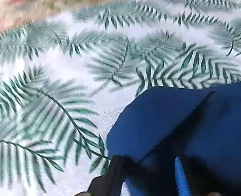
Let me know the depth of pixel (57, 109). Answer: about 19.6 cm
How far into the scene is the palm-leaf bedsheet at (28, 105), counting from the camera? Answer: about 20.3 cm
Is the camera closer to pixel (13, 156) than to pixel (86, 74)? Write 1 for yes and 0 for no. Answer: 1
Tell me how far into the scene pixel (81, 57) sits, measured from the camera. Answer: about 25.5 cm
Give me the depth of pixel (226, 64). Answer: about 23.1 cm
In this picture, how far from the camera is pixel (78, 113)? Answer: about 19.0 cm
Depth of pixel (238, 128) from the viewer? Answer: about 12.6 cm
